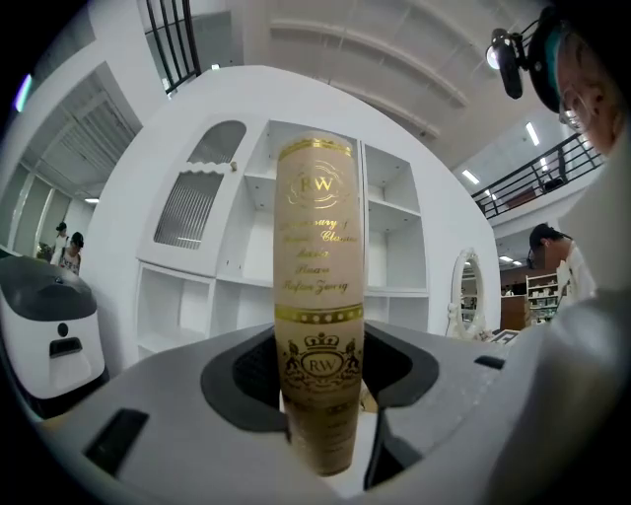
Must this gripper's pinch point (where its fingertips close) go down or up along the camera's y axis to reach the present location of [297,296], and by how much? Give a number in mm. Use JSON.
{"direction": "up", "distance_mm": 30}

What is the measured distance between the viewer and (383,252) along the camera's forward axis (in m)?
0.721

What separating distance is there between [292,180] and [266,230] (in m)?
0.586

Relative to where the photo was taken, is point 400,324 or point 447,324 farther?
point 447,324

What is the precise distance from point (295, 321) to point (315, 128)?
71.3 centimetres

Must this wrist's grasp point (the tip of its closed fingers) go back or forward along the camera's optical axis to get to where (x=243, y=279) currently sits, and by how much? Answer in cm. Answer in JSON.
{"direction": "forward", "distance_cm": 24.2}

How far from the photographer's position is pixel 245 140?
1.392 ft

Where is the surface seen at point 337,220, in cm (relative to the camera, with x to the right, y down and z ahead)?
(1.1, -1.6, 7.8)

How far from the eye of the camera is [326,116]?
0.888m

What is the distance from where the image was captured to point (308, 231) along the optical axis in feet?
0.246

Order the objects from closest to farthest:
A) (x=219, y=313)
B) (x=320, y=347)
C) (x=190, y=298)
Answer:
1. (x=320, y=347)
2. (x=219, y=313)
3. (x=190, y=298)

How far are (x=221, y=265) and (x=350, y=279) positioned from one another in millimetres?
398

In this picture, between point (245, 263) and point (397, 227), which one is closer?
point (245, 263)

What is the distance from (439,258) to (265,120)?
122.1cm

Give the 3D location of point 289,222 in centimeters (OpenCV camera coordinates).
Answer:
(-1.5, -1.6, 7.9)

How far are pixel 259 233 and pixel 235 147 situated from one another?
0.355 meters

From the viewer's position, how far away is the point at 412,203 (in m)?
0.583

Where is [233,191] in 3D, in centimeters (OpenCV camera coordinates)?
(-24.2, -17.1, 37.8)

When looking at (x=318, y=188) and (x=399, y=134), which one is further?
(x=399, y=134)

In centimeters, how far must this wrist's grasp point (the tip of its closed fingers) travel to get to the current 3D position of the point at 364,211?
43.4

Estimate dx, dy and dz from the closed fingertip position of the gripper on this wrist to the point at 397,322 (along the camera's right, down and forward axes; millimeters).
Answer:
(353, 266, 473)

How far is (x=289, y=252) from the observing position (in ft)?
0.252

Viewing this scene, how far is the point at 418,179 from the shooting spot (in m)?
0.950

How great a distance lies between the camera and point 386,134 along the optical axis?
1.003m

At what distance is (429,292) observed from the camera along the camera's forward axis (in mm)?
459

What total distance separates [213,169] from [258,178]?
153mm

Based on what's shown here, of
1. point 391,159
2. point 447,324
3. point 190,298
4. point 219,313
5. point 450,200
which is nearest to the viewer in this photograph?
point 219,313
